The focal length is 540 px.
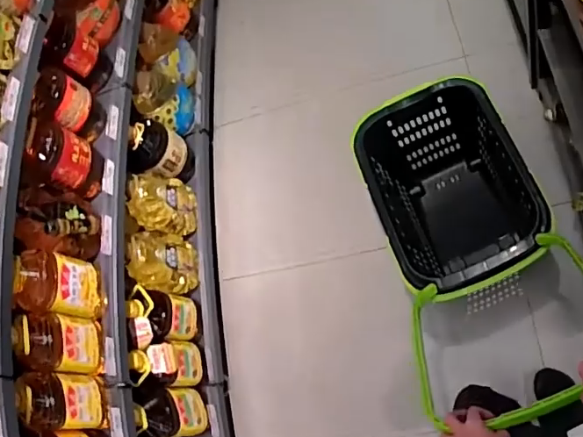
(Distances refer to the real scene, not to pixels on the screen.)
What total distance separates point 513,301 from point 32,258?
1371 millimetres

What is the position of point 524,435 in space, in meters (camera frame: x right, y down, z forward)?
(0.305, 0.320, 0.665)

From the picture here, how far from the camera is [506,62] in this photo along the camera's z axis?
5.530ft

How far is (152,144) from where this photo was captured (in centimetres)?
177.1

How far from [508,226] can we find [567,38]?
602mm

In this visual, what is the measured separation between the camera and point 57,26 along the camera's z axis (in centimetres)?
146.6

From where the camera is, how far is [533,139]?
156.3 cm

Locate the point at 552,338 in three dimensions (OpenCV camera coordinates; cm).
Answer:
(74.4, 38.0, 143.1)

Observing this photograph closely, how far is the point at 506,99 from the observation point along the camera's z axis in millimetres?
1668

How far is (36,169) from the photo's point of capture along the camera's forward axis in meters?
1.345

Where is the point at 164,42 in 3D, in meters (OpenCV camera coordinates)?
(-0.495, -0.627, 1.889)

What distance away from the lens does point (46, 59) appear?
1440 millimetres

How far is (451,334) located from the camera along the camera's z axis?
1561 millimetres

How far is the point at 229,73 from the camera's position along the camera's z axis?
225.3cm
